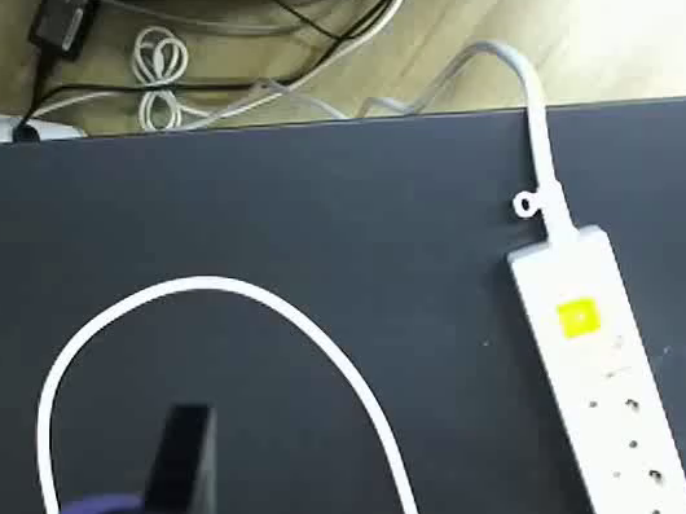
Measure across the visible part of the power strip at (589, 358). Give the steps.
Real span ≈ 5.2 cm
Edges: (546, 373), (642, 341)
Span in the image = sqrt((642 - 546)^2 + (373 - 341)^2) = 101 px
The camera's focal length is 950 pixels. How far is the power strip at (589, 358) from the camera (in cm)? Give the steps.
Distance = focal length * real span / span in the image = 950 * 5.2 / 101 = 48.9 cm
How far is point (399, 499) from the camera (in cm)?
56.7
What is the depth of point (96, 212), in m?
0.55
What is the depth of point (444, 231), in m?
0.53
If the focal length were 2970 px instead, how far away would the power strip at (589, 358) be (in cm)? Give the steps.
Distance = focal length * real span / span in the image = 2970 * 5.2 / 101 = 152.9 cm
